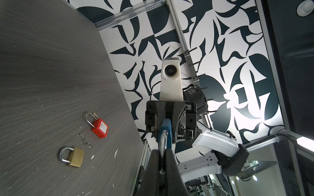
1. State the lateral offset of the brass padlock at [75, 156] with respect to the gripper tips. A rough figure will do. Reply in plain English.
Roughly 188 millimetres to the left for the brass padlock at [75, 156].
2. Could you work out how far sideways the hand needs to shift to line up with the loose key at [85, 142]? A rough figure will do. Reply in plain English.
Maybe 199 millimetres to the left.
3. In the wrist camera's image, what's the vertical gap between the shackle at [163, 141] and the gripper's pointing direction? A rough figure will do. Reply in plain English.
Just 11 millimetres up.
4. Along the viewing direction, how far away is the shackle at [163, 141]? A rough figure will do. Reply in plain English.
94 millimetres, roughly.
